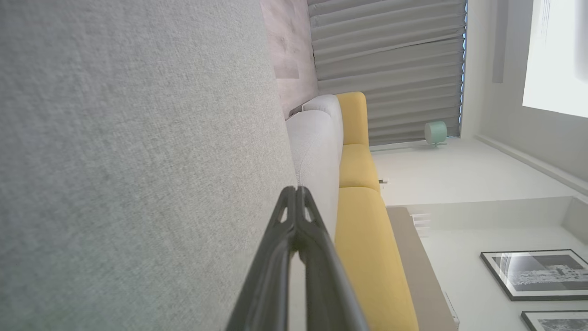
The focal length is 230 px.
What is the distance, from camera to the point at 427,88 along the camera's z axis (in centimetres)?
319.2

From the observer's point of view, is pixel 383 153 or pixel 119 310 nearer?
pixel 119 310

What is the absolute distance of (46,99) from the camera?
8.4 centimetres

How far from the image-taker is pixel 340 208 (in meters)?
1.505

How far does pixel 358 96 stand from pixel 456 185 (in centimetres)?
143.7

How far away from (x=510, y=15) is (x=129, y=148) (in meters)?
3.749

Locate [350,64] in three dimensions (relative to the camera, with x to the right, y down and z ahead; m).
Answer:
(0.827, -1.641, 3.286)

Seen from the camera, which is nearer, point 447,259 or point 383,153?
point 447,259

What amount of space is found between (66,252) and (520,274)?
2.091 m

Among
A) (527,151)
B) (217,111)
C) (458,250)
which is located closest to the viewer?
(217,111)

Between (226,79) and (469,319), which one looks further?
(469,319)

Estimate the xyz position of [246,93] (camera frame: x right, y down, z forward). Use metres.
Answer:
(-0.051, -0.089, 0.241)

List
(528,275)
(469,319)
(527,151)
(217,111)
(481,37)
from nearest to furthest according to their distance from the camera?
(217,111)
(469,319)
(528,275)
(527,151)
(481,37)

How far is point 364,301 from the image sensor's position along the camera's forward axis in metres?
0.852

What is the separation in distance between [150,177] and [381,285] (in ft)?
3.284

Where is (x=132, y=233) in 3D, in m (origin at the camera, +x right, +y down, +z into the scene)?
(-0.084, 0.030, 0.114)

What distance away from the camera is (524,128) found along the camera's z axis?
2.307m

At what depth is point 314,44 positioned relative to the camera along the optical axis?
326.1cm

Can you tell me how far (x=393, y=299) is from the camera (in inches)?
33.38

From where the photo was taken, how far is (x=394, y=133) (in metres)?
3.539

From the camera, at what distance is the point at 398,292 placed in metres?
0.884

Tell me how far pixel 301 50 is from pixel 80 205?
270.5 cm

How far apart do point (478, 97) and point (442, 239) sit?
2.314 metres
